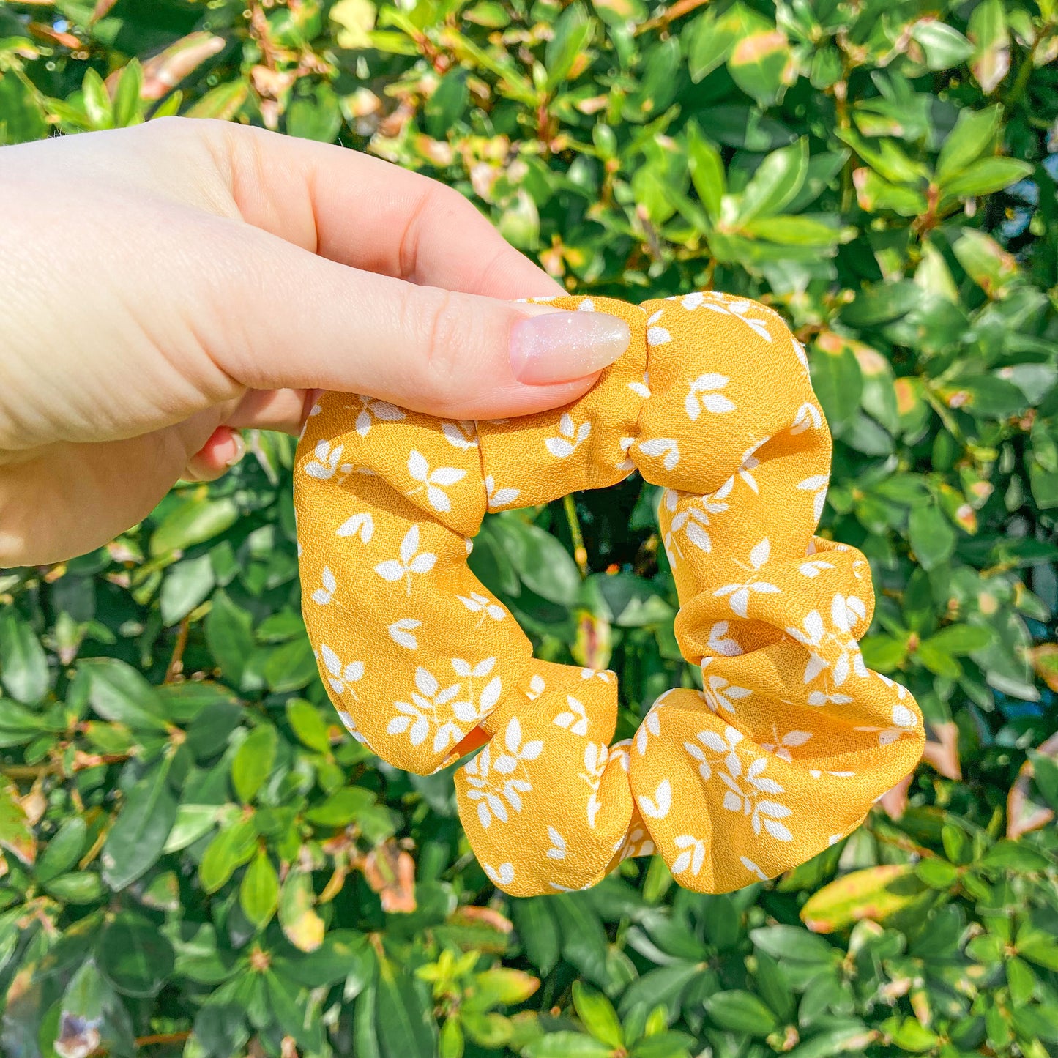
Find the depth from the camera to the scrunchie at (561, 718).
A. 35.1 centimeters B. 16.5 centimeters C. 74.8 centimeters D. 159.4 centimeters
B
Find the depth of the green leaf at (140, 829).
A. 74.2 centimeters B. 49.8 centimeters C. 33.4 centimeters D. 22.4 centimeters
D
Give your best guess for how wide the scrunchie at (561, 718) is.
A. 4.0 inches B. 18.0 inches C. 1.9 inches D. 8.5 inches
A
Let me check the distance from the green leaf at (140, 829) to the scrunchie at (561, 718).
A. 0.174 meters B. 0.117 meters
B
